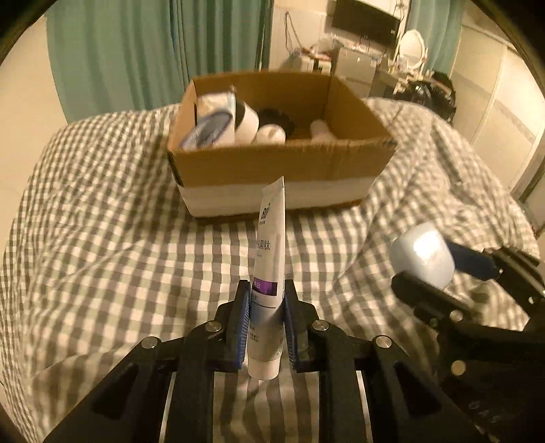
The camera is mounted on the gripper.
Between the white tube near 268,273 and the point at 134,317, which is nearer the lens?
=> The white tube near 268,273 is closer to the camera.
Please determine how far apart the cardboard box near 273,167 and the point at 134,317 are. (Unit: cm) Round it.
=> Close to 17 cm.
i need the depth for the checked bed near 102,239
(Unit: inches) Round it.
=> Roughly 7 in.
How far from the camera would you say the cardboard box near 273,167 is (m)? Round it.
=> Somewhere near 0.17 m.
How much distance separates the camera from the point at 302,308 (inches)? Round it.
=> That's 4 in.
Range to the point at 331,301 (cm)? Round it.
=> 20 cm, roughly.
